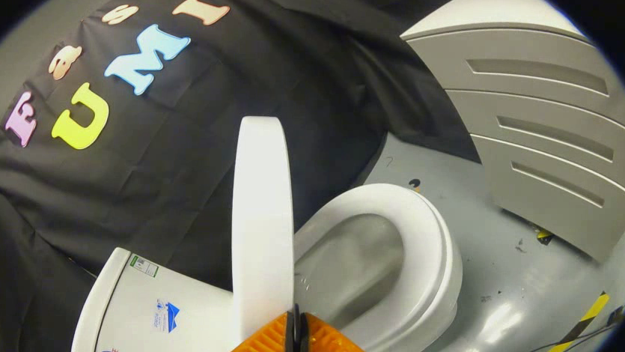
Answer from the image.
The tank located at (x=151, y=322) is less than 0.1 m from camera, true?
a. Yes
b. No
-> b. No
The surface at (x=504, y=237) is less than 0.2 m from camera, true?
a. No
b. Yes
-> a. No
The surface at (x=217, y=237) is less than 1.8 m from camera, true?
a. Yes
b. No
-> a. Yes
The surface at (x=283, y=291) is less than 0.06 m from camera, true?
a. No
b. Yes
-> a. No
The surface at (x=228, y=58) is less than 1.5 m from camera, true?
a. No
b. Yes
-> b. Yes
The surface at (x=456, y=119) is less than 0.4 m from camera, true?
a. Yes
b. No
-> b. No
